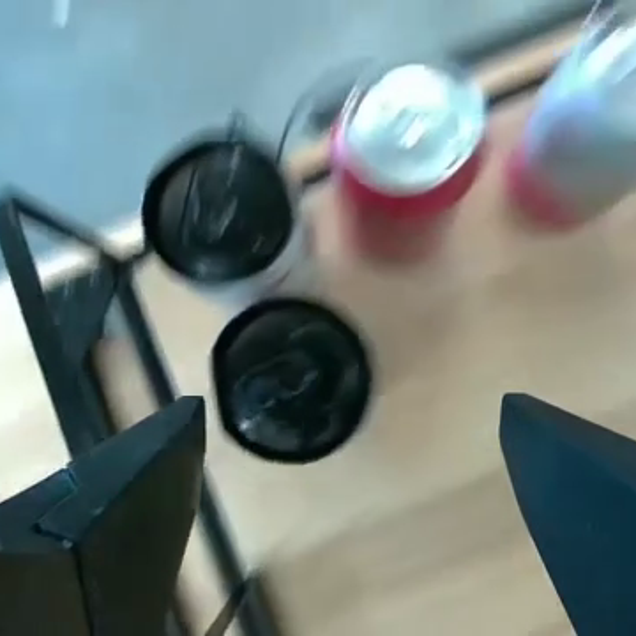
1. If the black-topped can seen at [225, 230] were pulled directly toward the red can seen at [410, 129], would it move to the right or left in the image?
Right.
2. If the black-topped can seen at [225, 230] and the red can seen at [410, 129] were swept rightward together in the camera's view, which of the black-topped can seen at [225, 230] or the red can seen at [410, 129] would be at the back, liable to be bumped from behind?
The black-topped can.
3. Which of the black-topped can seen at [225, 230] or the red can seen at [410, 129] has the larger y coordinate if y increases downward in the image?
The black-topped can.
